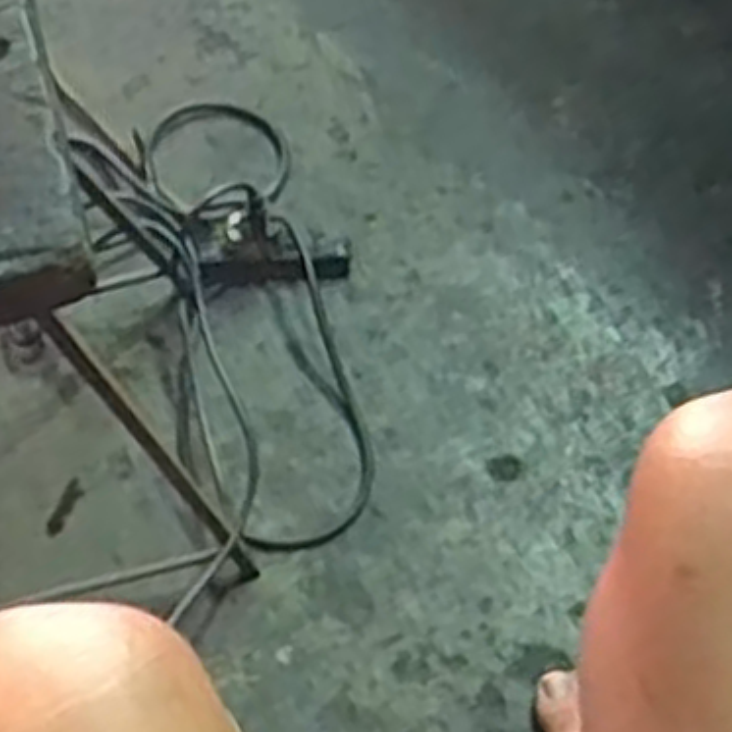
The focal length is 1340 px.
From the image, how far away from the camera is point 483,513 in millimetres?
1074

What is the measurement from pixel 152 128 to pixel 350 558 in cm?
44.7

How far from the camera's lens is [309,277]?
1.124 metres

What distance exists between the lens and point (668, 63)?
4.151 ft

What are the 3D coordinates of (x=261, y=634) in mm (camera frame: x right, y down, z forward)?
(-80, 208, 1038)

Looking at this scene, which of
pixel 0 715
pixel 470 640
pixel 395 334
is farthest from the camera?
pixel 395 334

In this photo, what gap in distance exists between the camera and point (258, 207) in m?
1.127

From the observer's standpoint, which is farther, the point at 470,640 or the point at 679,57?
the point at 679,57

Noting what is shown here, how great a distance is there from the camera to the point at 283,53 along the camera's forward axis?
1271 mm

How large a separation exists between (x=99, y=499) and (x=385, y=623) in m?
0.252

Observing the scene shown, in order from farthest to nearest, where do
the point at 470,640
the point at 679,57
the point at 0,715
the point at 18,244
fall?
the point at 679,57, the point at 470,640, the point at 18,244, the point at 0,715

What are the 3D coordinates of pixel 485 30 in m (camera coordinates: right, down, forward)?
(0.115, -0.323, 1.295)

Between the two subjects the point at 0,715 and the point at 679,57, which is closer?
the point at 0,715

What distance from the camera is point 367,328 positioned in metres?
1.145

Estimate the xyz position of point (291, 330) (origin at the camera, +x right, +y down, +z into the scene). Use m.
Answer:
(-0.063, -0.030, 1.138)

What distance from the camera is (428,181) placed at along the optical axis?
1.218 meters

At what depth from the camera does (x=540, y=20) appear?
50.90 inches

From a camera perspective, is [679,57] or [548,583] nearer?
[548,583]

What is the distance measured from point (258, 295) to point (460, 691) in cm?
37.2

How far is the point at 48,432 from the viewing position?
1118mm

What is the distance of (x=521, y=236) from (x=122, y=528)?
42.8 cm

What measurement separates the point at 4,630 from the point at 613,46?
3.151 ft

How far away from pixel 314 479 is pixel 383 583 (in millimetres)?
103
